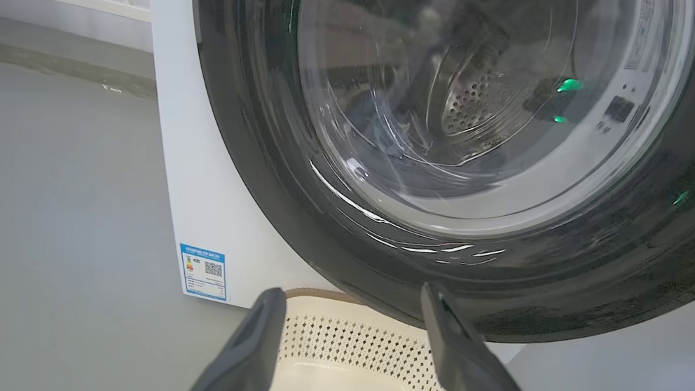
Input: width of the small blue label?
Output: Around 2.6 inches.
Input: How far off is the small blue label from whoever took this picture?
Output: Around 19.5 inches.
